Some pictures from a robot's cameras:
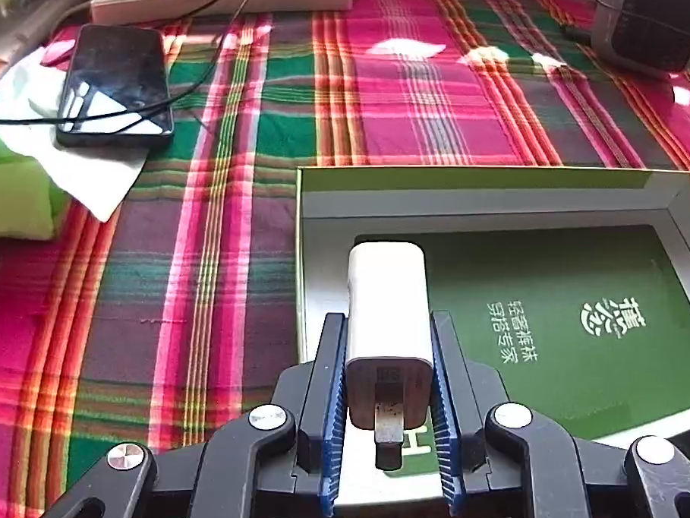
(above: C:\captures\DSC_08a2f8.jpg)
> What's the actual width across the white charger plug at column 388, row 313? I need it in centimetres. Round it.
2
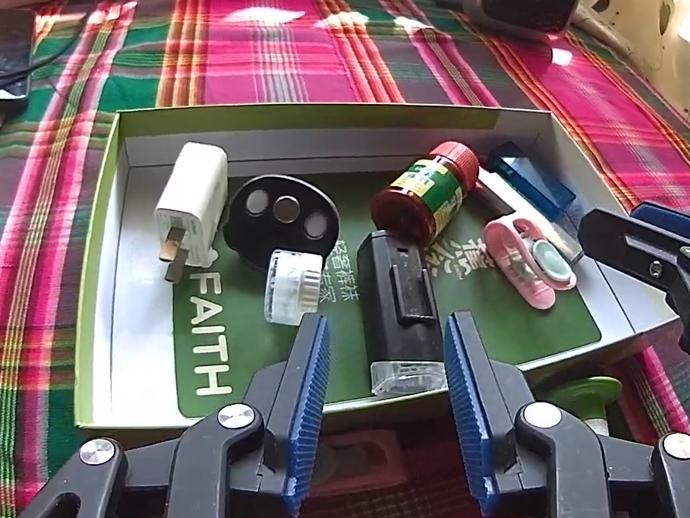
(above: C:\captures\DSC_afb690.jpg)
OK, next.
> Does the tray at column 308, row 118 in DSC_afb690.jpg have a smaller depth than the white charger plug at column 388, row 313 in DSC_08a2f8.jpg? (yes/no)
No
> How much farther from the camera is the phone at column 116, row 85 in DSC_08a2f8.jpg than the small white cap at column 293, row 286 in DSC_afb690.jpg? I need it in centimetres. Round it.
11
